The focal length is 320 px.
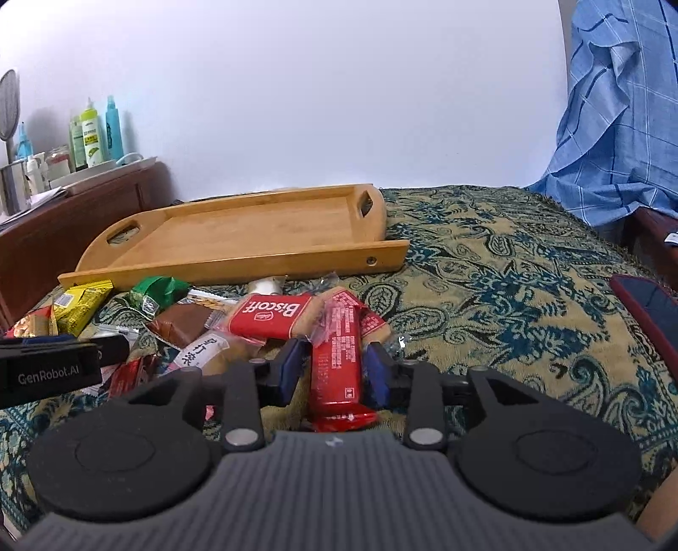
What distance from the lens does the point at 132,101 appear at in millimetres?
617

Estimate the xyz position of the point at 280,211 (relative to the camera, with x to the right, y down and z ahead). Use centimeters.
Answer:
(-7.9, -8.4, 43.6)

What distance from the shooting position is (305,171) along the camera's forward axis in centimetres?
68.7

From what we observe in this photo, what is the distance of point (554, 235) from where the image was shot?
339 millimetres

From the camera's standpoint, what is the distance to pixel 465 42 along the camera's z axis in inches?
20.38

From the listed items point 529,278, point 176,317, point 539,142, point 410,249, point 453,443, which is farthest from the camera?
point 539,142

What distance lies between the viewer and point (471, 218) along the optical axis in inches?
15.24

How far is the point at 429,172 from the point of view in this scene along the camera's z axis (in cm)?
66.4

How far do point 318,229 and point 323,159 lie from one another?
37.4 centimetres

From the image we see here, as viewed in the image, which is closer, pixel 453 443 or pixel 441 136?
pixel 453 443

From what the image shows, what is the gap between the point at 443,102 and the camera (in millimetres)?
591

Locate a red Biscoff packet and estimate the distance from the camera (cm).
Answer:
(271, 316), 17.9 cm

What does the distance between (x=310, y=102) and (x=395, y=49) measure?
0.727ft

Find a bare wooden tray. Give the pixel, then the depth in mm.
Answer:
(237, 265), 256 mm

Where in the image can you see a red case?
[648, 310]

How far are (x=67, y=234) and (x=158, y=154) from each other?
14.73 inches

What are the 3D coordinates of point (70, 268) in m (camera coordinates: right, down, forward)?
(-0.464, -0.005, 0.406)

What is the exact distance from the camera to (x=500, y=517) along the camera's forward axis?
3.3cm

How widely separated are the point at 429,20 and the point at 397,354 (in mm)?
695

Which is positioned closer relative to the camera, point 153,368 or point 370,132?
point 153,368

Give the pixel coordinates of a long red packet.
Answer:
(337,382)
